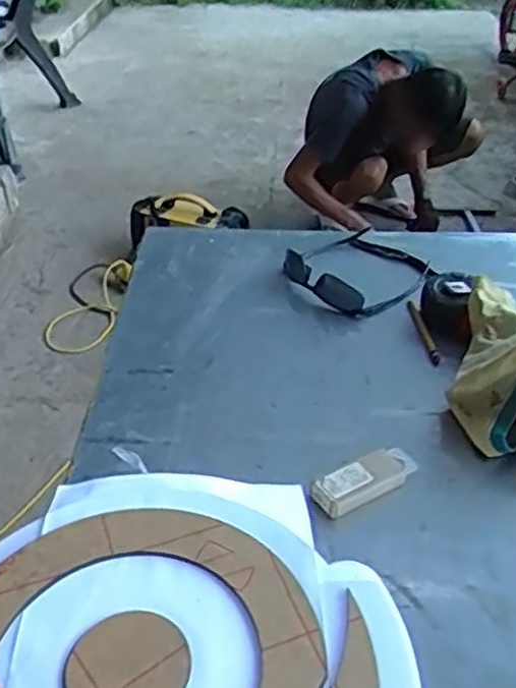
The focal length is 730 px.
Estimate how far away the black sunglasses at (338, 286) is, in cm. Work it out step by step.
Endpoints: (283, 263), (433, 272)
Physical size ≈ 18.6 cm
Apparent size = √((433 - 283)² + (272 - 263)²) = 150 px
Distance from the camera = focal length · physical size / apparent size = 730 · 18.6 / 150 = 90.5 cm
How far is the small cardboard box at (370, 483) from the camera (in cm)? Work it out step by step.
Endpoints: (316, 504), (409, 456)
Physical size ≈ 9.0 cm
Apparent size = √((409 - 316)² + (504 - 456)²) = 105 px
Distance from the camera = focal length · physical size / apparent size = 730 · 9.0 / 105 = 62.6 cm
